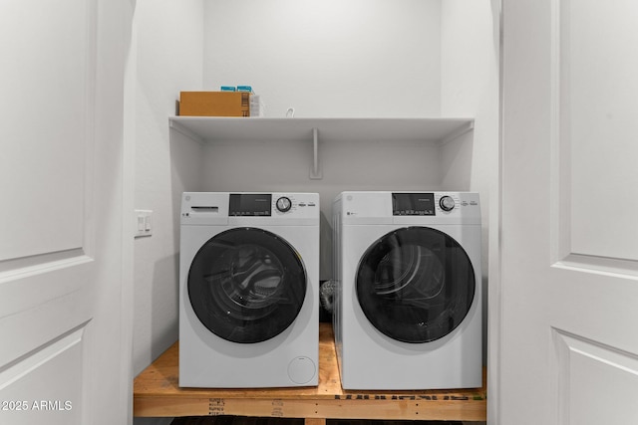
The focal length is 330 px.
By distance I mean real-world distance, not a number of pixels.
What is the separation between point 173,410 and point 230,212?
32.3 inches

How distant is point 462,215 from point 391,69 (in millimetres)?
1259

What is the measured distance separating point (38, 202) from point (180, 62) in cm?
130

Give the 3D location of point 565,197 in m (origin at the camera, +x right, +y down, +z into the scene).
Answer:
(0.68, -0.04, 0.91)

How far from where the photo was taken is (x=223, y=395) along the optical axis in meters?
1.32

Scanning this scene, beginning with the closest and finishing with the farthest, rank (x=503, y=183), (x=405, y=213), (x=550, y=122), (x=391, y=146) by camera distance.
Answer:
(x=550, y=122) → (x=503, y=183) → (x=405, y=213) → (x=391, y=146)

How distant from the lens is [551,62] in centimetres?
94

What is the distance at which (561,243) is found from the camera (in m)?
0.93

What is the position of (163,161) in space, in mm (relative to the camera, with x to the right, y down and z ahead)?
(-763, -250, 1629)

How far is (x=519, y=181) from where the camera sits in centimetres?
108

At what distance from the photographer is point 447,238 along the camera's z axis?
4.47 feet

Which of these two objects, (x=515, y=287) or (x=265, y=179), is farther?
(x=265, y=179)

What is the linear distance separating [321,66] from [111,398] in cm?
205

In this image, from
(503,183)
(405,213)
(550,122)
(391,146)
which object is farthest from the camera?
(391,146)

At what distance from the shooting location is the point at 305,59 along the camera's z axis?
7.14 feet

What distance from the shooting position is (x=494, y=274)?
122 cm

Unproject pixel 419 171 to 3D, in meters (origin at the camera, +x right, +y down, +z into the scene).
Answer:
(0.66, -0.27, 2.17)

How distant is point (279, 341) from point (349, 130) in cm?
118

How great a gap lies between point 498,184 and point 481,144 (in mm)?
446

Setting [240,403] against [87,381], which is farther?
[240,403]

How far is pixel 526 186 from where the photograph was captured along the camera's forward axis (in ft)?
3.43

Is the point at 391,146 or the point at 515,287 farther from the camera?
the point at 391,146

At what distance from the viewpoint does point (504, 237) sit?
1154 millimetres
